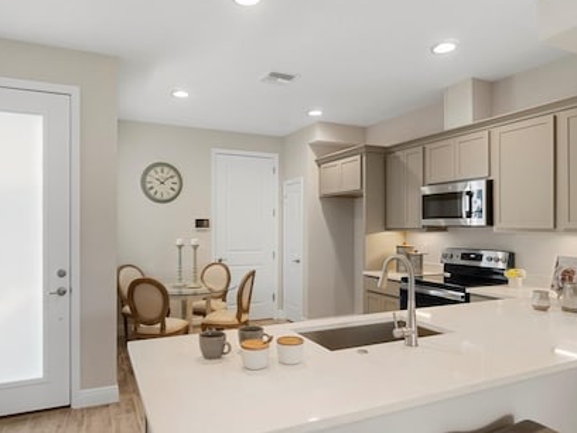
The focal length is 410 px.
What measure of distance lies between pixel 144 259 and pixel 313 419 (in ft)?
14.5

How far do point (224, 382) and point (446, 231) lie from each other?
11.7 feet

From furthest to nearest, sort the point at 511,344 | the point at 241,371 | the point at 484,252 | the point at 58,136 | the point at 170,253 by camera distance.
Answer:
the point at 170,253 → the point at 484,252 → the point at 58,136 → the point at 511,344 → the point at 241,371

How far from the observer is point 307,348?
5.35ft

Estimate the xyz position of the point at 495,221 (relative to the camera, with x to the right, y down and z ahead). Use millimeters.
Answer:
(1730, 51, 3511)

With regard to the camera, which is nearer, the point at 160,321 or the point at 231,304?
the point at 160,321

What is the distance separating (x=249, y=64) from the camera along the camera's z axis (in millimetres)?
3423

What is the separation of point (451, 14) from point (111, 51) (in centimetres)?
241

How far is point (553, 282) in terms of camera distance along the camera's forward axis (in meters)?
2.55

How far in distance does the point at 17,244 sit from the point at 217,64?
2073mm

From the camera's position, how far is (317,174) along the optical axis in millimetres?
5476

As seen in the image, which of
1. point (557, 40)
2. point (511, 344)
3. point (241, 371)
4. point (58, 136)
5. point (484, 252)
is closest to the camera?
point (241, 371)

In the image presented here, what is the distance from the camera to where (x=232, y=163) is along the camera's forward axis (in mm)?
5709

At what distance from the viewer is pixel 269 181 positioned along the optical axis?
19.6 feet

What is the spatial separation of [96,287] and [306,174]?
10.5 feet

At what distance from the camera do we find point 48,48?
296cm

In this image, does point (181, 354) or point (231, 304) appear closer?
point (181, 354)

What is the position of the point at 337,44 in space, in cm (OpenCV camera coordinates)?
(35, -126, 308)

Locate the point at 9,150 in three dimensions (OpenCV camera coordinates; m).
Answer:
(-2.00, -0.47, 2.83)

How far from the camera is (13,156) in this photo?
2837 mm

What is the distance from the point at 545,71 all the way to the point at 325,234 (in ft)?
9.60

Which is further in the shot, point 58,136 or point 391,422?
point 58,136

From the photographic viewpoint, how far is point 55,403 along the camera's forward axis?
2.87 metres
